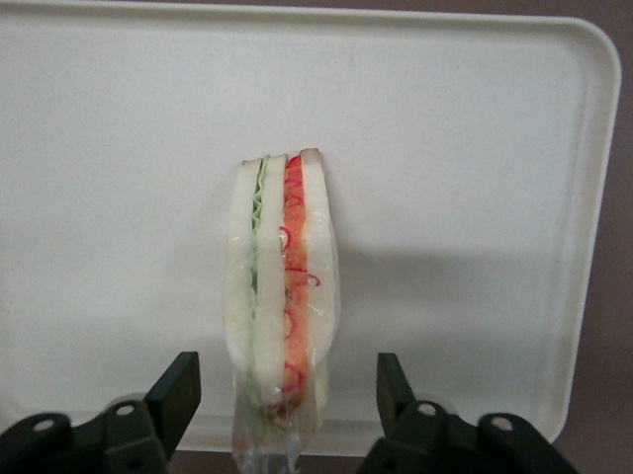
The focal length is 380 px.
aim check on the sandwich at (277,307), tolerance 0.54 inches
nope
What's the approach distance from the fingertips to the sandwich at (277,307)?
About 0.2 inches along the axis.
